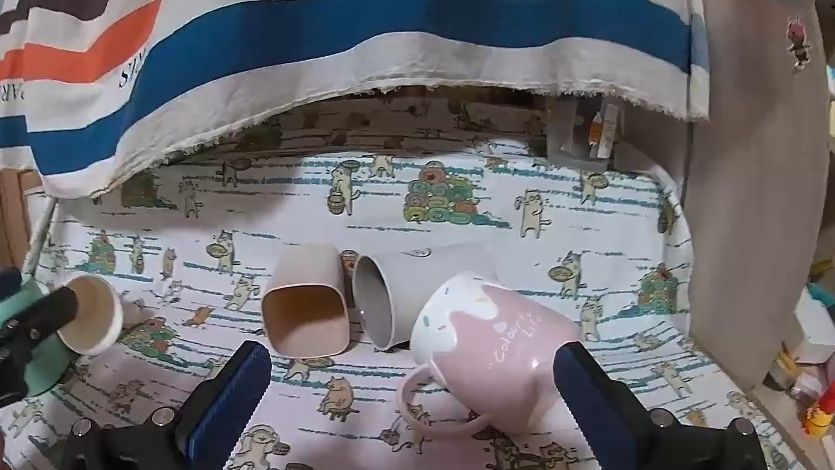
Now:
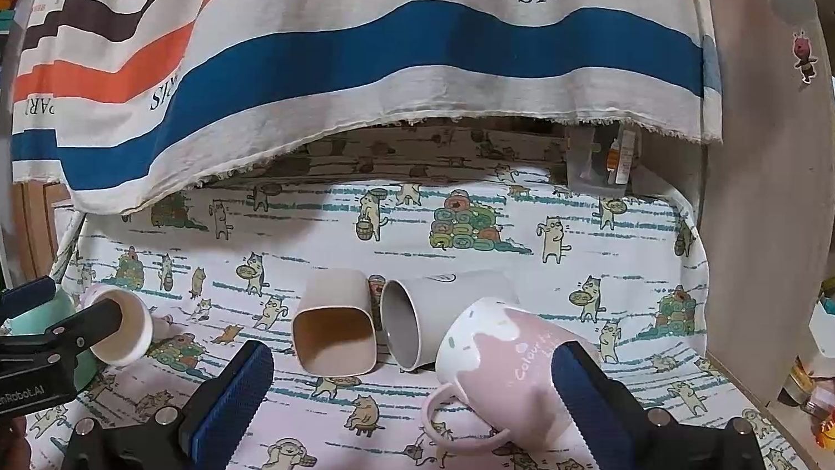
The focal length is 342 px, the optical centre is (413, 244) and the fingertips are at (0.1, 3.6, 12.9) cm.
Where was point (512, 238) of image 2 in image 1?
[490, 212]
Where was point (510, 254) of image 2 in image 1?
[487, 228]
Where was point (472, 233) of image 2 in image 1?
[448, 206]
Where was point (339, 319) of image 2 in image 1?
[311, 297]
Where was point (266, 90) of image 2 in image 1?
[235, 60]
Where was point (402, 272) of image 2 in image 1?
[375, 247]
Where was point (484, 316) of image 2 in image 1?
[460, 293]
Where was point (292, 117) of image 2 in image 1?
[261, 87]
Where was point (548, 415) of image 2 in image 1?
[531, 398]
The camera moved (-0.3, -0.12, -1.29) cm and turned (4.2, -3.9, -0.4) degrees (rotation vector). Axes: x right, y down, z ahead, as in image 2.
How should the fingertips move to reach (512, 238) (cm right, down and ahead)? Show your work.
Same point in image 1: (490, 212)
Lens distortion: small
Corrected for the turn = (490, 212) rotated by (-4.2, 3.9, 0.4) degrees = (515, 237)
Disparity in x = 515 - 512 = 3 px, too small to triangulate
Depth ≈ 35.5 cm
Right of the camera ≈ 10.6 cm
Down from the camera ≈ -0.6 cm
From the fingertips = (right, down, depth) - fingertips = (10.6, -0.6, 35.5) - (0.1, 3.6, 12.9) = (10.5, -4.2, 22.6) cm
If I closed now, would that point be between the fingertips? no
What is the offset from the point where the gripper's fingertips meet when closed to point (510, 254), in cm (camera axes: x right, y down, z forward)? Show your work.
Same point in image 1: (487, 228)
Lens distortion: small
Corrected for the turn = (487, 228) rotated by (-4.2, 3.9, 0.4) degrees = (512, 254)
Disparity in x = 512 - 510 = 2 px, too small to triangulate
Depth ≈ 35.8 cm
Right of the camera ≈ 10.5 cm
Down from the camera ≈ 1.0 cm
From the fingertips = (right, down, depth) - fingertips = (10.5, 1.0, 35.8) - (0.1, 3.6, 12.9) = (10.4, -2.6, 22.9) cm
If I closed now, would that point be between the fingertips? no
